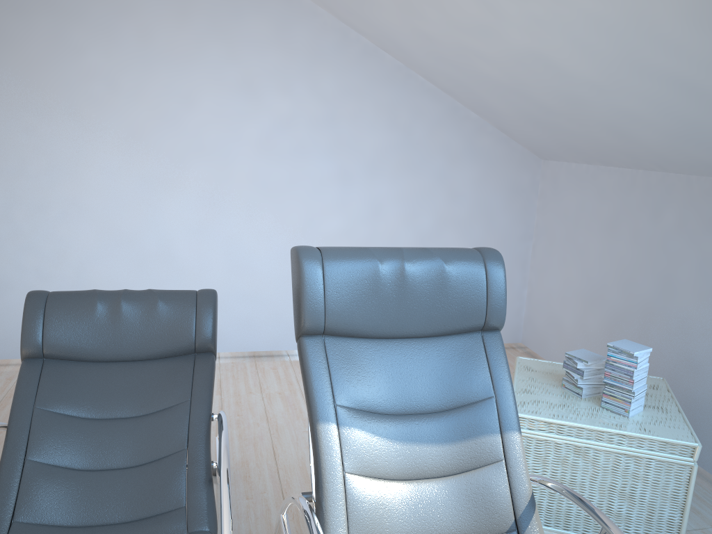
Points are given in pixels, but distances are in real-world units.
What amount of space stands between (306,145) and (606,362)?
2.47 meters

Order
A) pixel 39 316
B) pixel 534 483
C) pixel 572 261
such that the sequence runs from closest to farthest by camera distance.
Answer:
pixel 534 483
pixel 39 316
pixel 572 261

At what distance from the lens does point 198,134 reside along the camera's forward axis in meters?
4.07

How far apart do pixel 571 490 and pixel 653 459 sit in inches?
35.7

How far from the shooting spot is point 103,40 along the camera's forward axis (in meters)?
3.82

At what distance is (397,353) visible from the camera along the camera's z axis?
205 centimetres

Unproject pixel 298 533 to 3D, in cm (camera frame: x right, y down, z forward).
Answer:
(-24, 110, 255)

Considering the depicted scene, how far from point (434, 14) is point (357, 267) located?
1694mm

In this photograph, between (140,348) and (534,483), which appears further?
(140,348)

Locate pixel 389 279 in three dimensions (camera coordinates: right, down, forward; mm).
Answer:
(109, 43, 2040)

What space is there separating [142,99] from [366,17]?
1.51 metres

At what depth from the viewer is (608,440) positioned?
2.51 m

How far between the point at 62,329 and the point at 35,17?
7.66 feet

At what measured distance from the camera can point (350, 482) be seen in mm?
1806

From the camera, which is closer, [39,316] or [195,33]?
[39,316]

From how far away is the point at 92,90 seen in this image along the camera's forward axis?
3868 millimetres

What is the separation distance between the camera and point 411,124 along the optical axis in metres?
4.38

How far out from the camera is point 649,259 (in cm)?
355

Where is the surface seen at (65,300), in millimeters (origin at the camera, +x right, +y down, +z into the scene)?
(-1144, 130, 2424)

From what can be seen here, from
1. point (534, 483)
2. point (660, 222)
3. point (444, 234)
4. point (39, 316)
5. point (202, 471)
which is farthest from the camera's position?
point (444, 234)

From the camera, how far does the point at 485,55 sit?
3227 mm

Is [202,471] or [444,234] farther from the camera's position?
[444,234]

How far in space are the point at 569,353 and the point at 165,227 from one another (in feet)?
8.85
